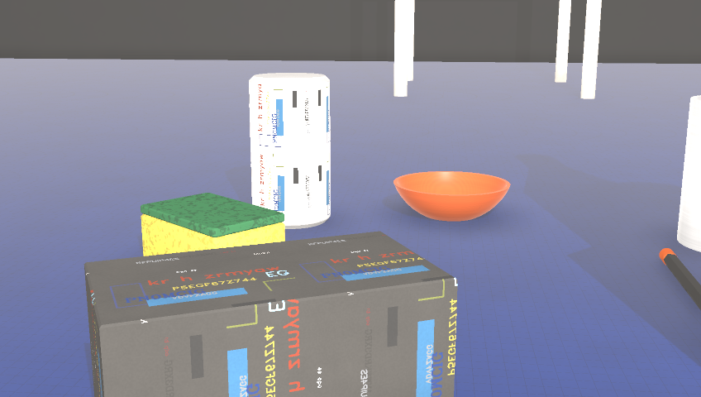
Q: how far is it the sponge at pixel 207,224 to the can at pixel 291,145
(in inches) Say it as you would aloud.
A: five inches
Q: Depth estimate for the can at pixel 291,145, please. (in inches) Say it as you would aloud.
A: twenty-five inches
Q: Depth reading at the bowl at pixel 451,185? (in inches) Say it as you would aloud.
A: twenty-nine inches
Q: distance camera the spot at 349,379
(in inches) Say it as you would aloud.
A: twelve inches
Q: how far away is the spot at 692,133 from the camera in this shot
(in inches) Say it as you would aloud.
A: twenty-three inches
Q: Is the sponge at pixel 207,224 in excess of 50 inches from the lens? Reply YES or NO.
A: NO
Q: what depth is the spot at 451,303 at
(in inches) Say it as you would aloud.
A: twelve inches
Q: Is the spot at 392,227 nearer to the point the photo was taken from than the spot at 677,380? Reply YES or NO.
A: NO
